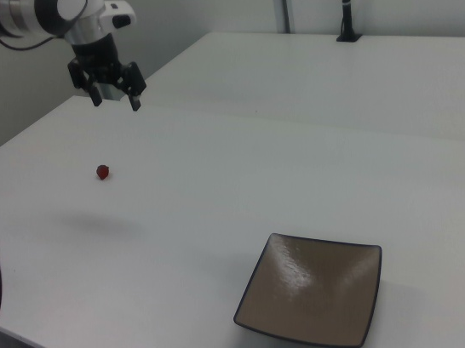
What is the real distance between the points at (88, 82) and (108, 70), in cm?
6.2
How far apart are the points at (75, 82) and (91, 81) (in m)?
0.05
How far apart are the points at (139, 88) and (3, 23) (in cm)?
27.1
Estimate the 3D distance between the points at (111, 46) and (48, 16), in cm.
18.1
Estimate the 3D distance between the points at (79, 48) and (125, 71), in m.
0.09
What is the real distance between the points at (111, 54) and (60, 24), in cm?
16.6
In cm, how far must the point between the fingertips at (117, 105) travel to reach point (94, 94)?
5.0
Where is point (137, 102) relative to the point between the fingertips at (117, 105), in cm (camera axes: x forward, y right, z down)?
-3.4, 4.9, -0.2
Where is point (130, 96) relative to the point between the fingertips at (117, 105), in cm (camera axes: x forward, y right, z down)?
-4.7, 3.8, -1.3
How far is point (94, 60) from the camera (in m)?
0.94
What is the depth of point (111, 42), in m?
0.96
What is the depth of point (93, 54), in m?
0.94
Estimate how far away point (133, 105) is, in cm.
102.6
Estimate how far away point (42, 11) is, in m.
0.77
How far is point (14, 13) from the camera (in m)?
0.78
